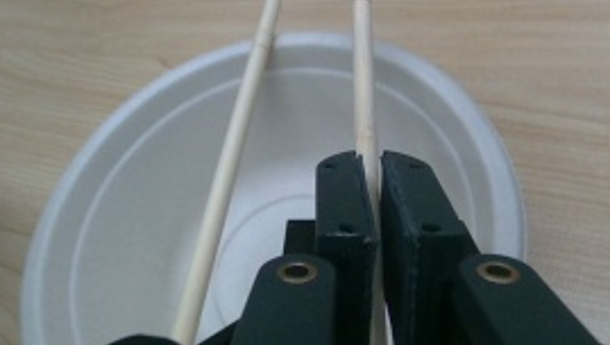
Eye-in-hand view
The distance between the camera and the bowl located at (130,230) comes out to 166 mm.
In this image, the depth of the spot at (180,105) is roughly 171 mm.
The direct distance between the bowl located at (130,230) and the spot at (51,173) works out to 82 mm.
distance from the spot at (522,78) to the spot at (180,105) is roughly 130 mm
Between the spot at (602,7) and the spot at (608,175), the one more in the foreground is the spot at (608,175).
